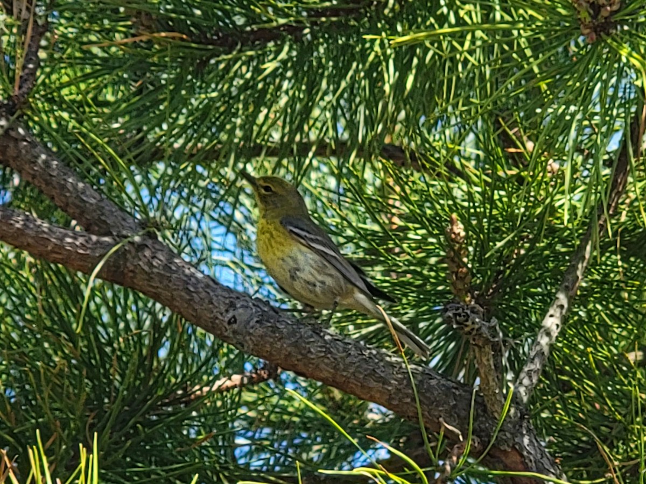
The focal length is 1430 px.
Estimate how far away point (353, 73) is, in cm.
56.8
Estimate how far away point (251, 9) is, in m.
0.559
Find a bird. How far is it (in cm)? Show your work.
Position in the image: (314, 258)
Edges: (240, 171), (422, 357)
Size in the image = sqrt((422 - 240)**2 + (357 - 171)**2) = 260 px
Physical size ~ 13.0 cm
Depth = focal length * physical size / size in the image = 1430 * 13.0 / 260 = 71.5 cm
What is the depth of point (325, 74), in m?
0.577
